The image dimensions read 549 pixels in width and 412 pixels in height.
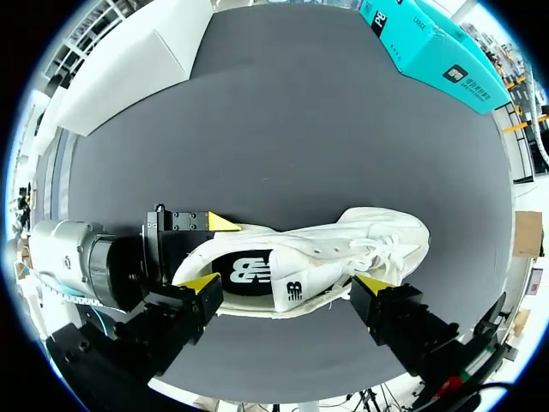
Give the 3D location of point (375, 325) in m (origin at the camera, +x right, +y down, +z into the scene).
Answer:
(0.043, 0.056, 0.068)

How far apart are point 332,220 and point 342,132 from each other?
122 mm

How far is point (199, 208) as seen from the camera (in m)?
0.22

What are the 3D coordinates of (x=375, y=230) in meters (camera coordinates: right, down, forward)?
(0.084, 0.018, 0.159)

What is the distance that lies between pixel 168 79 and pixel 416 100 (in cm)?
45.6

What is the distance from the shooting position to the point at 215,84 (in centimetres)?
22.1

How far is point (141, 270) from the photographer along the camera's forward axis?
0.14 m

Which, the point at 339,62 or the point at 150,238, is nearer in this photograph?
the point at 150,238

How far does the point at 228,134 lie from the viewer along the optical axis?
0.22m

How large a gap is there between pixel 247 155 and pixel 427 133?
31.4 centimetres

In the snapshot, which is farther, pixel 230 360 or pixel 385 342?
pixel 230 360

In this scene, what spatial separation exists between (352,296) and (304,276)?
38 mm

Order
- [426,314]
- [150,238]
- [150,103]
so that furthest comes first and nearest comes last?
[150,103]
[150,238]
[426,314]

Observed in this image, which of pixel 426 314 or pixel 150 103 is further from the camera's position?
pixel 150 103

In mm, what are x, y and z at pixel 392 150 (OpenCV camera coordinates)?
(158, -92, 229)

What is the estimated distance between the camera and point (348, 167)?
227 millimetres

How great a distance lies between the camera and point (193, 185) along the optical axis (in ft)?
0.72

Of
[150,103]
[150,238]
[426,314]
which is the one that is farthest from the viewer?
[150,103]

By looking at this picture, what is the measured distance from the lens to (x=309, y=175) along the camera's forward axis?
0.738ft

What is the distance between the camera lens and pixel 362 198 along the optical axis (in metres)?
0.23

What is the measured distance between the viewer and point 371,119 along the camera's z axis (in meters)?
0.23

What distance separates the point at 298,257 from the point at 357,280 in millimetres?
44

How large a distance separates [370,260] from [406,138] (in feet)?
0.72
